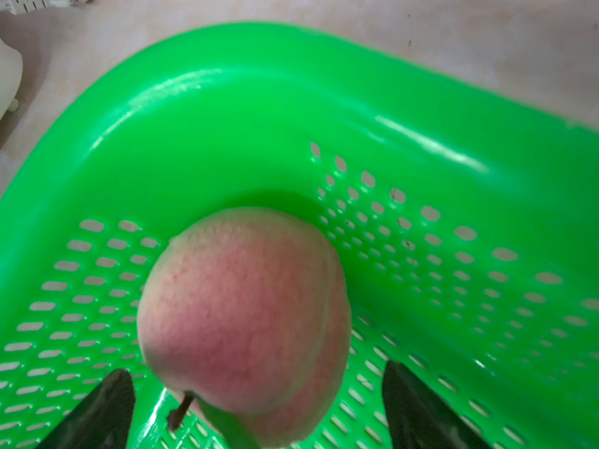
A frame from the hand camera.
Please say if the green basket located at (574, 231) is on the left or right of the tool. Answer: right
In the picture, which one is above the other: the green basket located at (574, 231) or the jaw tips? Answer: the green basket located at (574, 231)
